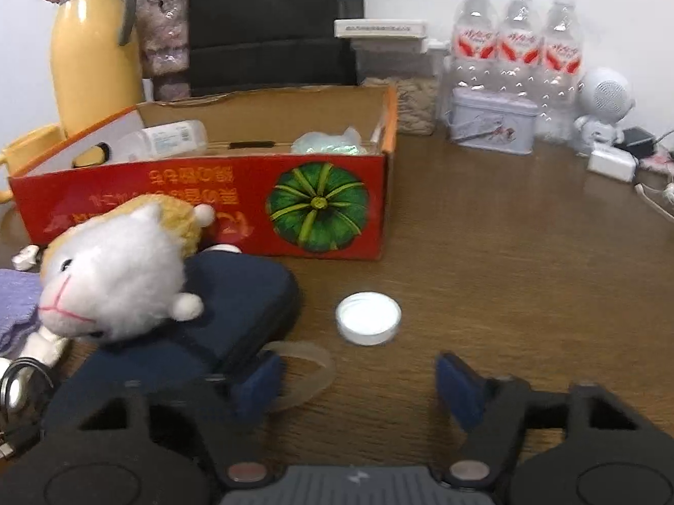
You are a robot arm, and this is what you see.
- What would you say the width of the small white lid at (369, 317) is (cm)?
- My estimate is 3.2 centimetres.
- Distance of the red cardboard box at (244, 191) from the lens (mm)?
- Close to 212 millimetres.
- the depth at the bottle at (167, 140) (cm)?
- Roughly 31.6 centimetres.
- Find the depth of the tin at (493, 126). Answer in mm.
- Estimated at 411 millimetres.
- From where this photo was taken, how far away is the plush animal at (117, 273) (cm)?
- 11.1 centimetres from the camera.
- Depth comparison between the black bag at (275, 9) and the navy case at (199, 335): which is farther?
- The black bag is further away.
